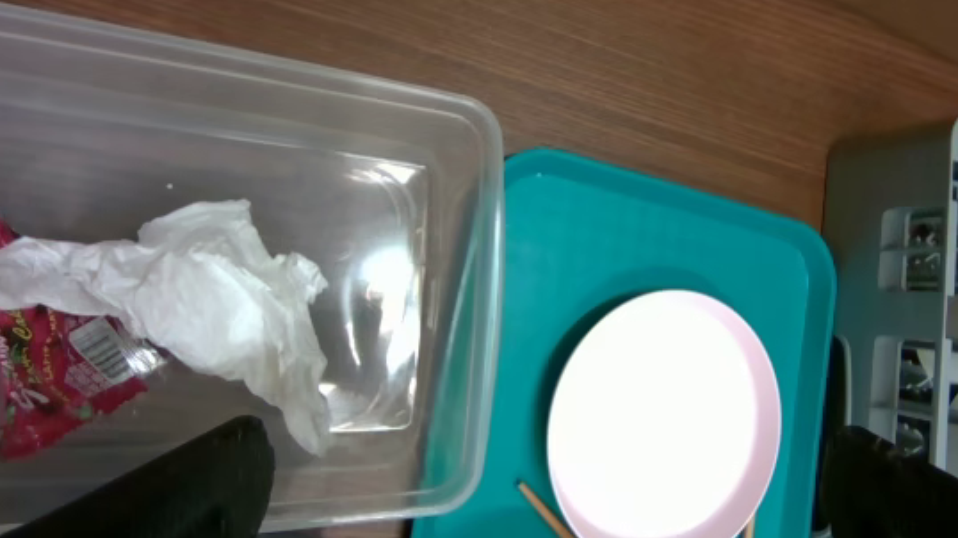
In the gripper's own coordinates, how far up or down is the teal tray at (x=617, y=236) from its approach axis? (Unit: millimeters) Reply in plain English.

The gripper's vertical error to the teal tray at (x=617, y=236), expressed in its own frame, is 101 millimetres down.

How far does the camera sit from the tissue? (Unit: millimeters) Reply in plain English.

It's about 257 millimetres away.

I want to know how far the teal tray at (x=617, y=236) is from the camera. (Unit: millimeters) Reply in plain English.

406 millimetres or so.

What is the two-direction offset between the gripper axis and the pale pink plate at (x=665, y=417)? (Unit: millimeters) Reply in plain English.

It's 81 millimetres to the right and 218 millimetres down.

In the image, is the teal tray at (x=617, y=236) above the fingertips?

Yes.

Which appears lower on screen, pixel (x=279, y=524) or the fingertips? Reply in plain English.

In the shot, pixel (x=279, y=524) appears lower than the fingertips.

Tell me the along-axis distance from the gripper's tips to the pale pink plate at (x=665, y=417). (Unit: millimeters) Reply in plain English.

That'd be 243 millimetres.

